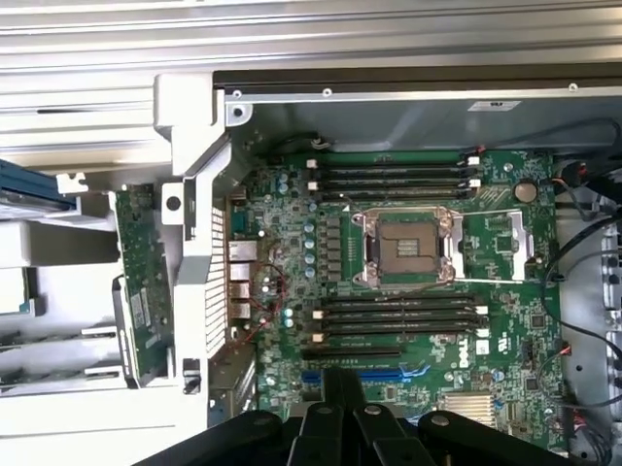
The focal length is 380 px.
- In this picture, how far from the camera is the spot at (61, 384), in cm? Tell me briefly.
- 36.6 centimeters from the camera.
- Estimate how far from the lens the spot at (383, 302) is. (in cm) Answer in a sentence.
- The depth is 35.7 centimeters.
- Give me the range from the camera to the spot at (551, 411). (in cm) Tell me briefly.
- Maybe 35.4 centimeters.
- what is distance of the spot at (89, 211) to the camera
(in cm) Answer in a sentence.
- It's roughly 34.8 centimeters from the lens.
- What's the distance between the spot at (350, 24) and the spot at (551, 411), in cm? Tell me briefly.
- roughly 41.9 centimeters
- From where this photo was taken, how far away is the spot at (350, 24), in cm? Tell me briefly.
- 37.8 centimeters or so.
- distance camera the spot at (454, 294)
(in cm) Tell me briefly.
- Depth: 35.4 centimeters.
